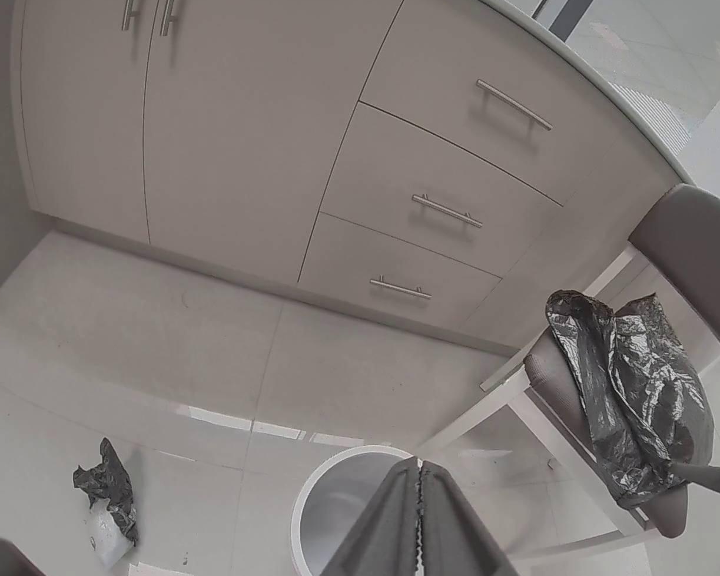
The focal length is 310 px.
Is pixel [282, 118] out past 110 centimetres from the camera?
no
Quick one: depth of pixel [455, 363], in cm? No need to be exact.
around 90 centimetres
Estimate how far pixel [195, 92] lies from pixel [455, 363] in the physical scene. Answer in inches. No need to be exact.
around 36 inches
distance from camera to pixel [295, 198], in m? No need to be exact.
around 0.58 metres
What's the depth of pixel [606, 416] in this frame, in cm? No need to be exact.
around 28 centimetres
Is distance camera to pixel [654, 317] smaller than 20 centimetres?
no
